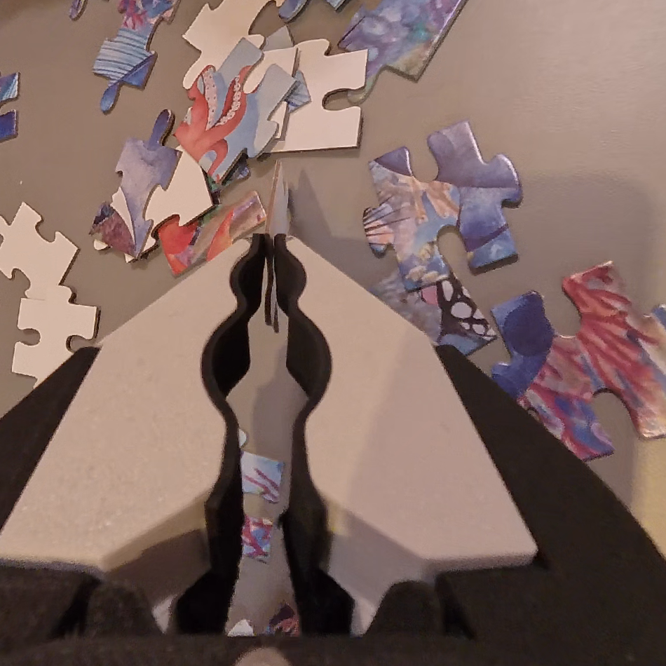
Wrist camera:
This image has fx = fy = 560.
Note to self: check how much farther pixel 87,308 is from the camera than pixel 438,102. approx. 4.7 centimeters
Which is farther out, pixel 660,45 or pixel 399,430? pixel 660,45
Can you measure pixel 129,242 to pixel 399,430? approx. 17.6 centimeters
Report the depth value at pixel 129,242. approx. 22.2 centimeters
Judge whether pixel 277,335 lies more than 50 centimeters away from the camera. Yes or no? no
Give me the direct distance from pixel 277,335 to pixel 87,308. approx. 9.2 centimeters
